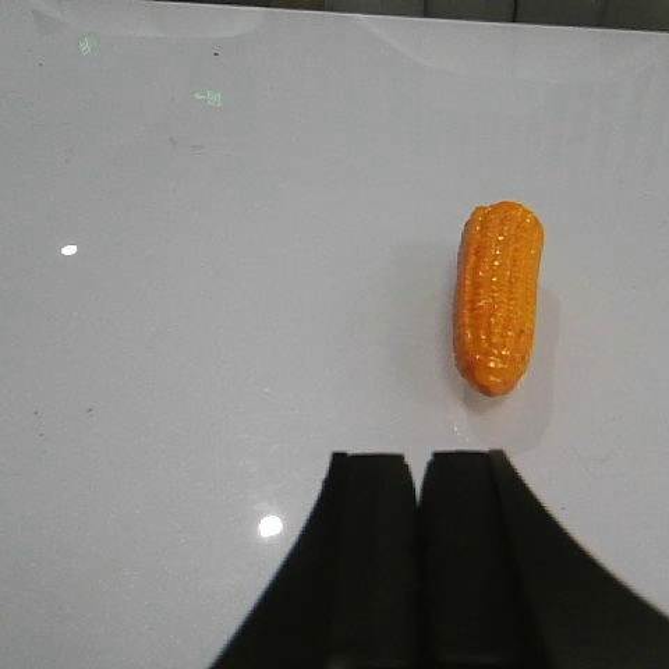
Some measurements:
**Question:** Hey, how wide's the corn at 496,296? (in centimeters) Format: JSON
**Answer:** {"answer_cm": 4.0}

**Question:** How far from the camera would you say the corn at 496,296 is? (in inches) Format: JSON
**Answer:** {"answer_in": 13.0}

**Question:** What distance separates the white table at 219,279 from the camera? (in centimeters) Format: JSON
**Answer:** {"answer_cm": 39.0}

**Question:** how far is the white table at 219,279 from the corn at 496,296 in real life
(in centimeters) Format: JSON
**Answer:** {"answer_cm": 16.2}

